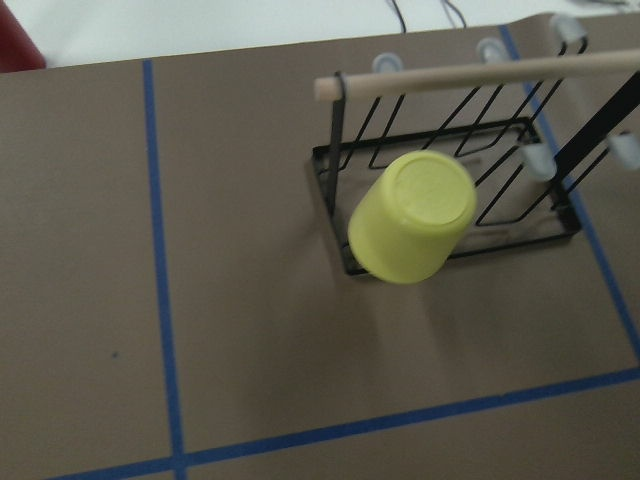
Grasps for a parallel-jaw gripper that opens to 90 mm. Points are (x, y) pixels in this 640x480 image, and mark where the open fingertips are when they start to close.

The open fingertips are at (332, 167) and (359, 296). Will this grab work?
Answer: No

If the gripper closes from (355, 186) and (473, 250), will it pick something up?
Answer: Yes

